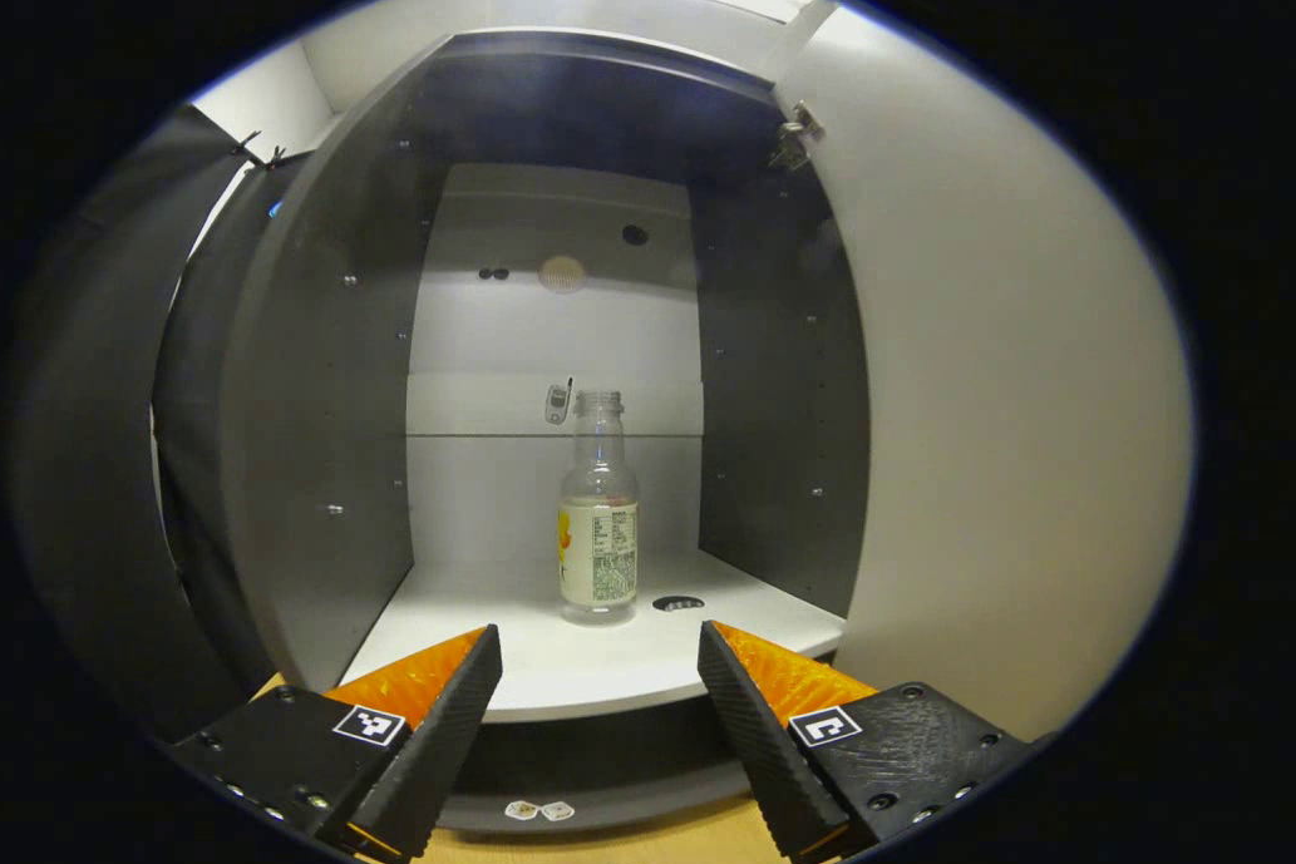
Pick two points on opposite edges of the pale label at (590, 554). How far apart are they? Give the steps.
Actual size ~ 5.7 cm
Edge pixels: (558, 554), (636, 554)
Size in pixels = 636 - 558 = 78 px
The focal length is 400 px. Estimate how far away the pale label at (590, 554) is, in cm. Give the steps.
Distance = focal length * actual size / size in pixels = 400 * 5.7 / 78 = 29.2 cm
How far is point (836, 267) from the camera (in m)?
0.236
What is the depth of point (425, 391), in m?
0.388
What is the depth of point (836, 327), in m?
0.250
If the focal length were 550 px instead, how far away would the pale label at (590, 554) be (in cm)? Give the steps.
Distance = focal length * actual size / size in pixels = 550 * 5.7 / 78 = 40.2 cm
